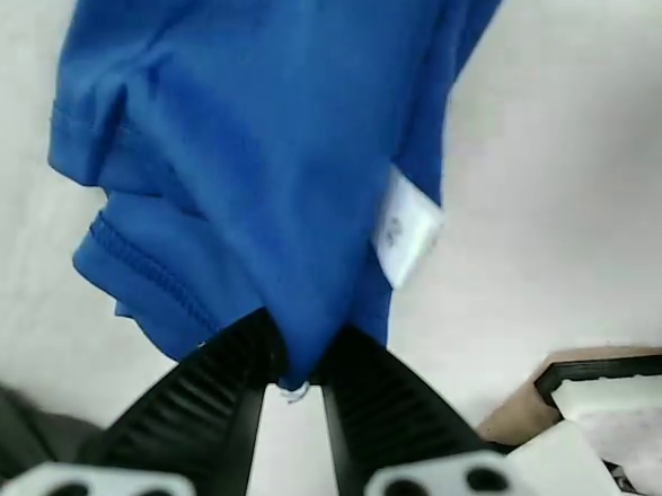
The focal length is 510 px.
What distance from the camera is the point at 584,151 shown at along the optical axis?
0.177 m

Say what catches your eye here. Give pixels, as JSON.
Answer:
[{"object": "white label", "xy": [405, 238]}]

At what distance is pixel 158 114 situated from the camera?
15.1 centimetres

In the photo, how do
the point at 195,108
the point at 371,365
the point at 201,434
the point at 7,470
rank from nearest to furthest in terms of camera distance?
the point at 201,434 → the point at 371,365 → the point at 195,108 → the point at 7,470

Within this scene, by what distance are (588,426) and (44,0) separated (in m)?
0.251

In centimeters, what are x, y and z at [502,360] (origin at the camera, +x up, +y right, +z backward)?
(-4.8, 7.3, -21.8)

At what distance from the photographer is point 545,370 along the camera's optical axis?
22.4cm

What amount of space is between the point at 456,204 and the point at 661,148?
7.2 cm

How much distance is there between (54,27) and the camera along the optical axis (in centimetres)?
15.1

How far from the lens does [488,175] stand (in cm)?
17.9

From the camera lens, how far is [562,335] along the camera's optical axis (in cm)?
21.4

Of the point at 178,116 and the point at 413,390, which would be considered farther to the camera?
the point at 178,116

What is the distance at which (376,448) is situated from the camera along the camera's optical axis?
0.086 m

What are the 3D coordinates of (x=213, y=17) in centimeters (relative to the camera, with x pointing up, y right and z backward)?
(6.5, -3.3, -14.4)

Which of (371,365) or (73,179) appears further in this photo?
(73,179)

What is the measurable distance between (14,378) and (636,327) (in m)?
0.259

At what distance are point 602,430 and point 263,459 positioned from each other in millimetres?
149

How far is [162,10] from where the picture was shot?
0.145 m
